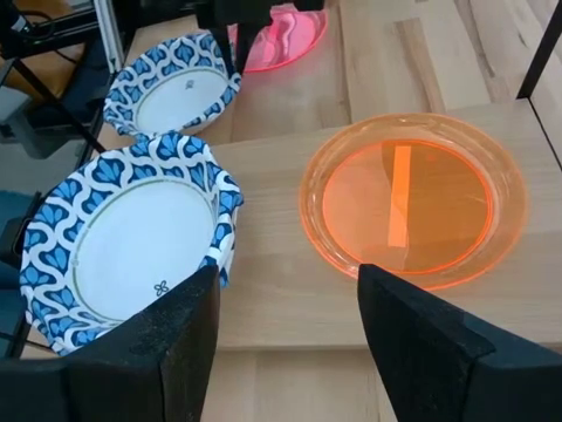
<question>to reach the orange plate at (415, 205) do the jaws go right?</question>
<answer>Yes.</answer>
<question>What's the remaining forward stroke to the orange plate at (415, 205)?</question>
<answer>6.8 in.</answer>
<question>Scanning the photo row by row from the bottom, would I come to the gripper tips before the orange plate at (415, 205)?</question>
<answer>Yes.</answer>
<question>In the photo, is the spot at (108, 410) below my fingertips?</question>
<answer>Yes.</answer>
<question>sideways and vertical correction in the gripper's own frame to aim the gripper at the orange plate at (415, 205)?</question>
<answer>Right by 4.3 in, then down by 1.5 in.</answer>
